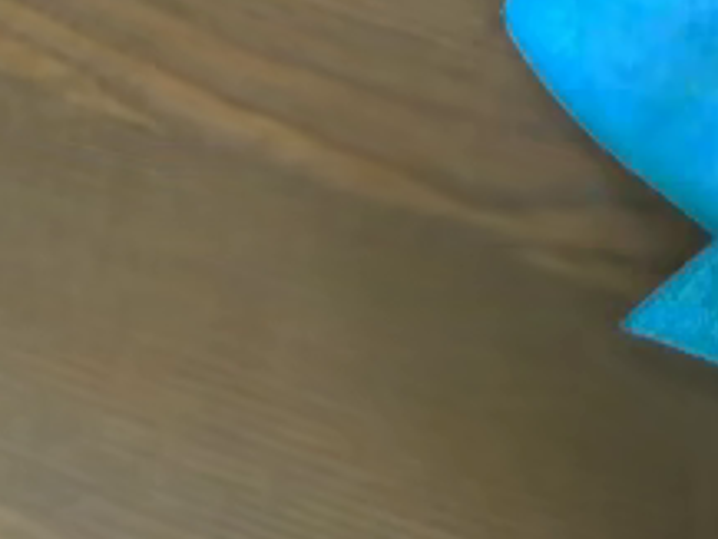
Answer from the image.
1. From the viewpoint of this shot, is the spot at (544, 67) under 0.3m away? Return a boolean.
False
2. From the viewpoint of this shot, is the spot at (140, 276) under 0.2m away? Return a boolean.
False
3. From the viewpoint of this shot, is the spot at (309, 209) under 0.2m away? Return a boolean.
False
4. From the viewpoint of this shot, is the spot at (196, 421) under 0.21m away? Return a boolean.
False
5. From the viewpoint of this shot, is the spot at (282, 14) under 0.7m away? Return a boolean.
True
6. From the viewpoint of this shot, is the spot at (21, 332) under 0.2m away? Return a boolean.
False
